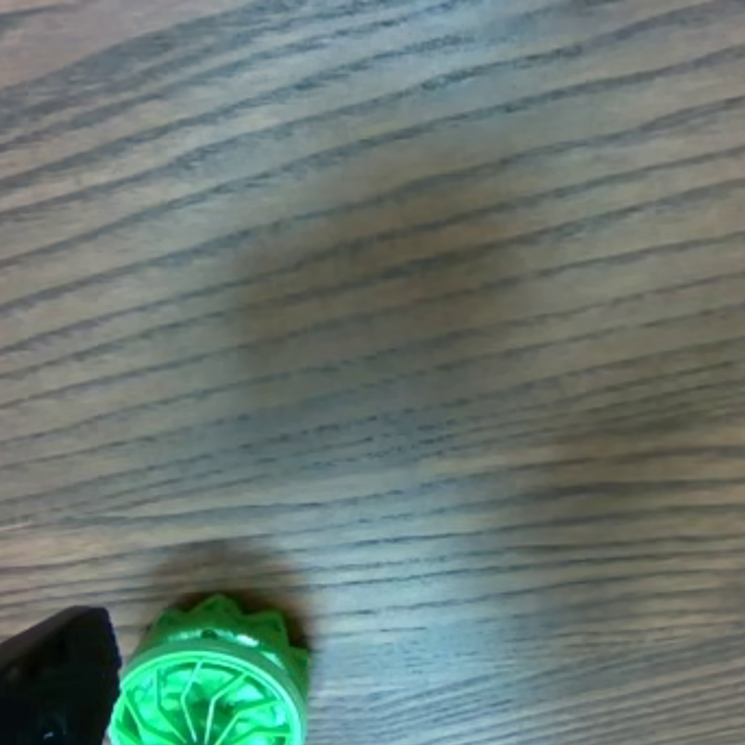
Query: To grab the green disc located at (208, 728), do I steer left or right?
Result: left
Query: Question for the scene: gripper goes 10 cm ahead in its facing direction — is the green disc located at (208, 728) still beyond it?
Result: no
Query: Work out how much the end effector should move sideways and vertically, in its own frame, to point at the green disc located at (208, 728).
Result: left by 6.1 cm; down by 8.5 cm
